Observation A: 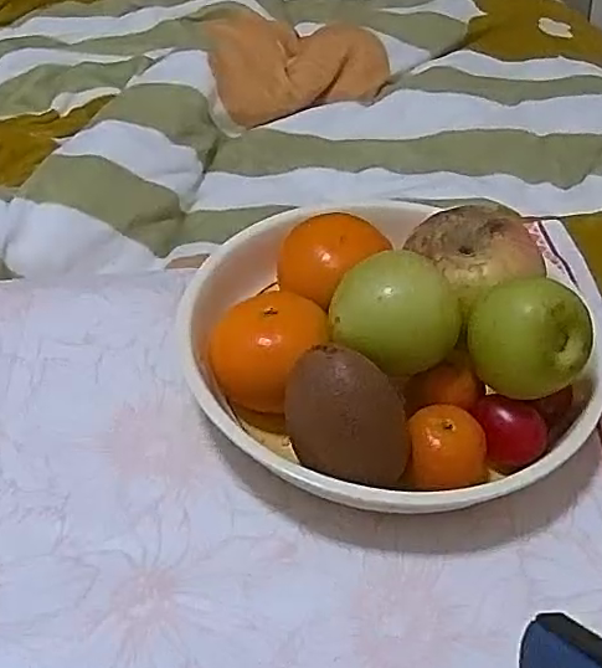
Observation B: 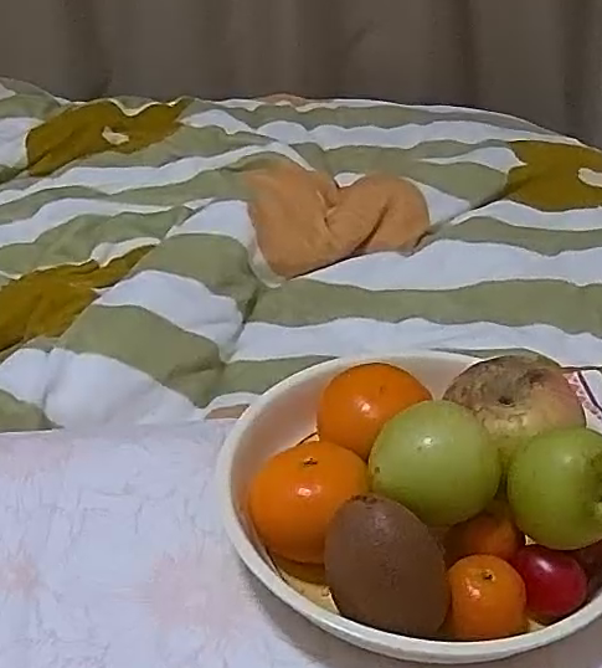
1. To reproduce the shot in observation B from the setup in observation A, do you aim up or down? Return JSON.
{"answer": "up"}
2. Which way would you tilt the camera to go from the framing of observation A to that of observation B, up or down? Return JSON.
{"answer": "up"}
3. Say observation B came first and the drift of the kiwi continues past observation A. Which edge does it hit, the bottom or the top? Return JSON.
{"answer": "the top"}
